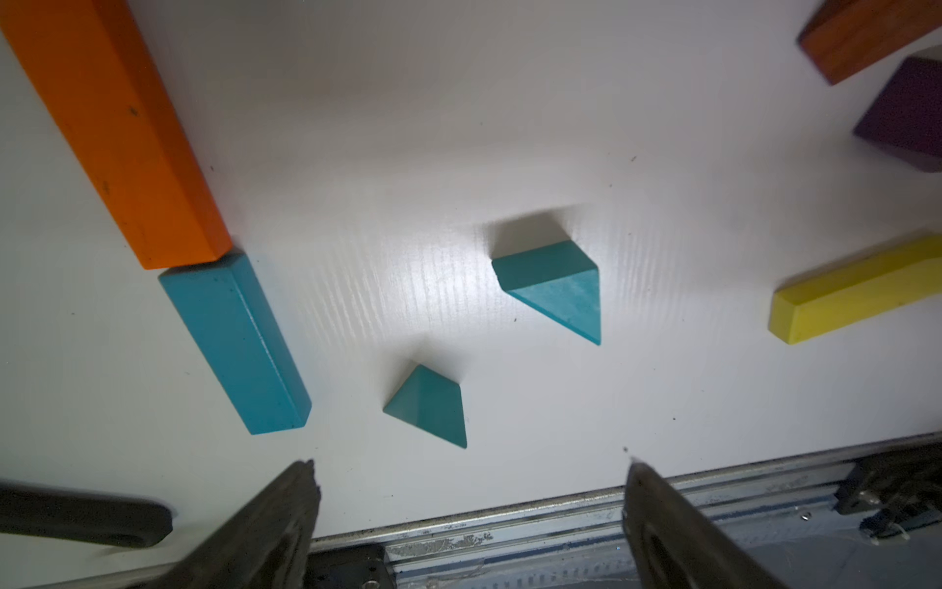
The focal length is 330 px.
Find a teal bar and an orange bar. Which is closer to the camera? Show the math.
Teal bar: pixel (234, 341), depth ≈ 14.8 cm
Orange bar: pixel (117, 128), depth ≈ 10.7 cm
Compare the depths: 10.7 < 14.8
Closer: orange bar
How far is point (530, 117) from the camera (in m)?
0.13
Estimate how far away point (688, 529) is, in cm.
6.9
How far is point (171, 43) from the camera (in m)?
0.11
